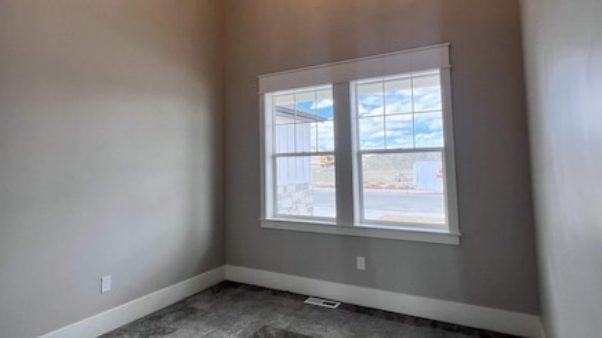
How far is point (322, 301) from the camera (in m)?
3.65
